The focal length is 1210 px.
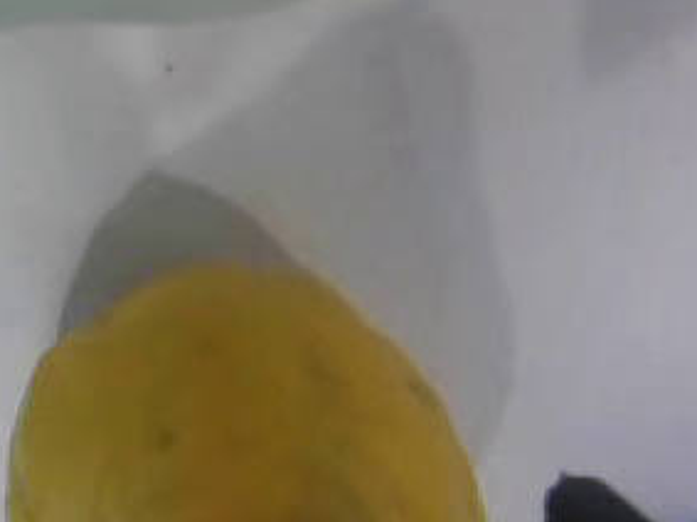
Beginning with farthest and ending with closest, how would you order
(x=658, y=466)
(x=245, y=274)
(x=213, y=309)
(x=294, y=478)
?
(x=658, y=466)
(x=245, y=274)
(x=213, y=309)
(x=294, y=478)

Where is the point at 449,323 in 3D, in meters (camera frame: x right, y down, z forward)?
(0.016, 0.010, 0.202)

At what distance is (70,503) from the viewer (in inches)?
5.64

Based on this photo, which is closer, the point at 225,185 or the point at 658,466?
the point at 225,185

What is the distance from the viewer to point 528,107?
0.194 meters

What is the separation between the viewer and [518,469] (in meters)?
0.211

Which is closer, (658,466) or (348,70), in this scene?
(348,70)

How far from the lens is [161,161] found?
0.187m

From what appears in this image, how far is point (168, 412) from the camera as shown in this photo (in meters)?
0.142

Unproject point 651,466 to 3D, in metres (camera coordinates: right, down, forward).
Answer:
(0.051, 0.035, 0.215)

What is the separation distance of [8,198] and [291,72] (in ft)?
0.159

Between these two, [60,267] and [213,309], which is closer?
[213,309]

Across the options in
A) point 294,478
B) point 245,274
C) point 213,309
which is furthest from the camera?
point 245,274

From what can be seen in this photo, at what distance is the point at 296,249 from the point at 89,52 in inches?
1.78

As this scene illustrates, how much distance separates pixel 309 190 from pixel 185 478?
7.1 centimetres

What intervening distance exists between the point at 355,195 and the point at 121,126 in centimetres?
3.9

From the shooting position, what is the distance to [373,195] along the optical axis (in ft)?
0.637

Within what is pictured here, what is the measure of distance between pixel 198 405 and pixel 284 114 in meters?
0.062

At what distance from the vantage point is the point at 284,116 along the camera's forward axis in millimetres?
189

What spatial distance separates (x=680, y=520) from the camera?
219 mm

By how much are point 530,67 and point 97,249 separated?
0.074m

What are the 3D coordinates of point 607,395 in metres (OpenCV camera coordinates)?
(0.043, 0.023, 0.210)

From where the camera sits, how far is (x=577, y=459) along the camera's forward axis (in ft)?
0.697
